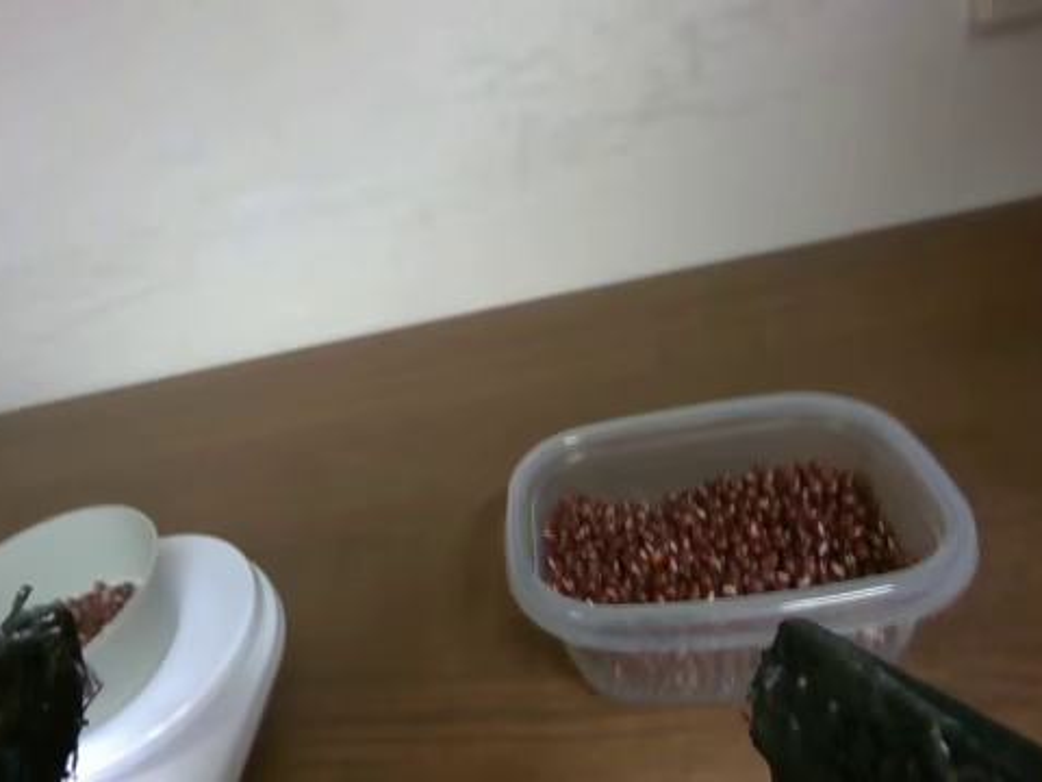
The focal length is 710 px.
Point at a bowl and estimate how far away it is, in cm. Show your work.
Location: (661, 652)
Opposite edges: (511, 590), (968, 506)
Span in pixels = √((968 − 511)² + (590 − 506)²) = 465 px
True span ≈ 15.9 cm
Distance = focal length × true span / span in pixels = 710 × 15.9 / 465 = 24.3 cm
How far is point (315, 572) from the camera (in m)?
0.408
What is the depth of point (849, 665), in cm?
7.7
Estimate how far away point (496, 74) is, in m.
0.544
